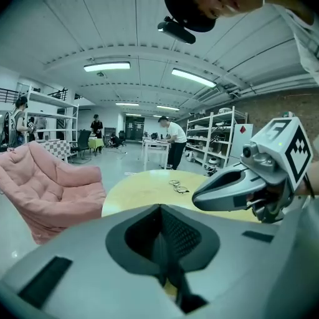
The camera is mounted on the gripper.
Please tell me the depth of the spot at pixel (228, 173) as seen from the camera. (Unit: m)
0.14 metres
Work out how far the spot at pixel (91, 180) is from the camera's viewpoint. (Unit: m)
0.77 metres
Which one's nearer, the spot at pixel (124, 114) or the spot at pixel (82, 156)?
The spot at pixel (82, 156)
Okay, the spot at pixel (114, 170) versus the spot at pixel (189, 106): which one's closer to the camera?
The spot at pixel (114, 170)
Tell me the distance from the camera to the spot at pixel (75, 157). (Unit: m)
2.75 metres
